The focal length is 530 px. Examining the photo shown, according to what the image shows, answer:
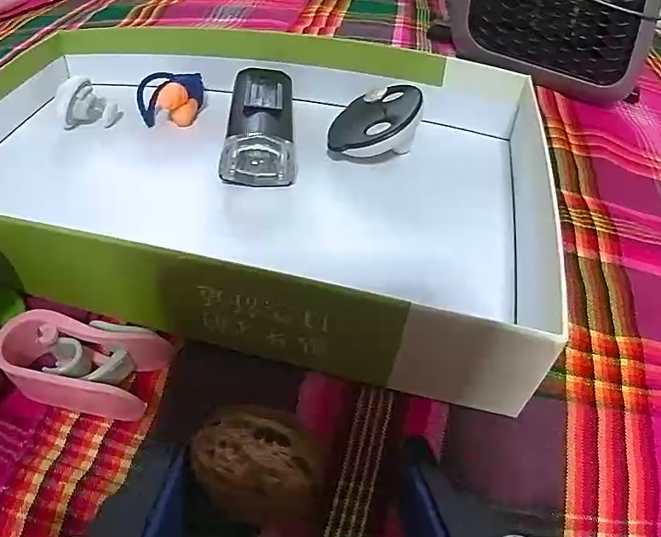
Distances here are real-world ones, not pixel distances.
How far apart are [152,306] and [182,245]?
0.04 meters

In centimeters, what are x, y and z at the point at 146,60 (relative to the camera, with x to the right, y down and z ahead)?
(-9.1, -10.8, 24.2)

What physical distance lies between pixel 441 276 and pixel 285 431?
0.270ft

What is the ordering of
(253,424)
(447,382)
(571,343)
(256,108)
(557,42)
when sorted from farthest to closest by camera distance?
(557,42), (256,108), (571,343), (447,382), (253,424)

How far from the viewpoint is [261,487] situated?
0.325ft

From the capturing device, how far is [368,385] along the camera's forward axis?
138 millimetres

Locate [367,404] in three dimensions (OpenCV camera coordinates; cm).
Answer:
(1.0, 3.6, 13.5)

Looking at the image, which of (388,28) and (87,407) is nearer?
(87,407)

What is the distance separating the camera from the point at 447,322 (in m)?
0.11

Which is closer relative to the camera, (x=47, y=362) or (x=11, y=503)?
(x=11, y=503)

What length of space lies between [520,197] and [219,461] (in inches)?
5.75

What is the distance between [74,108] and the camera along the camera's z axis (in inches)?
8.47

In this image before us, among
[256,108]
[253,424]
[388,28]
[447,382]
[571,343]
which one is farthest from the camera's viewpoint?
[388,28]

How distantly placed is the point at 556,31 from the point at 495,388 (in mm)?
216

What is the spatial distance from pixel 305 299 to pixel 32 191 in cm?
14.5

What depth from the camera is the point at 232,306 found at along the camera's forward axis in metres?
0.13

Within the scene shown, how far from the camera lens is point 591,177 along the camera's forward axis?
22.0cm

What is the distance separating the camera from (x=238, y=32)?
224 mm

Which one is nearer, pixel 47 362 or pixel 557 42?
pixel 47 362

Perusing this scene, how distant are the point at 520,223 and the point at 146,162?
0.15m

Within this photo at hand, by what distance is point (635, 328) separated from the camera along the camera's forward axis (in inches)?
6.28

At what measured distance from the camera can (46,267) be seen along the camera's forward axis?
136 mm

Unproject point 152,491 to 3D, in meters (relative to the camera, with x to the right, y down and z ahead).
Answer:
(-0.033, 0.041, 0.087)
